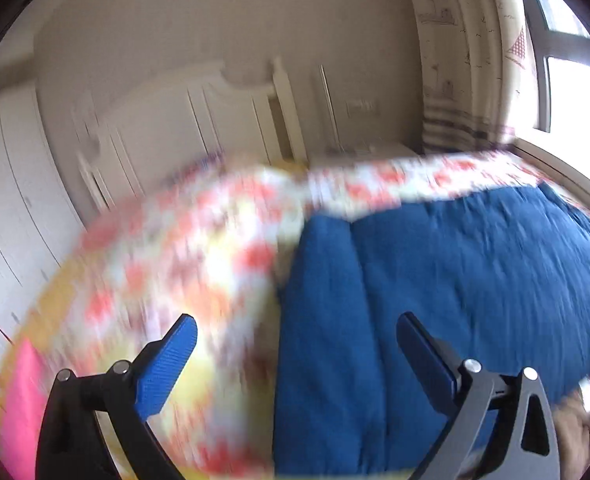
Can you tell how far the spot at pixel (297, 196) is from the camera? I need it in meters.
0.465 m
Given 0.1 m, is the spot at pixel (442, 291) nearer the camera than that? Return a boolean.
False
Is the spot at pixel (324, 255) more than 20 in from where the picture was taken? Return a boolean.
False
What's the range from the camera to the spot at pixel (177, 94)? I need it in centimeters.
90.6 cm
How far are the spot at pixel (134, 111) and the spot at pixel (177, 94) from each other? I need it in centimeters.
26.8 cm
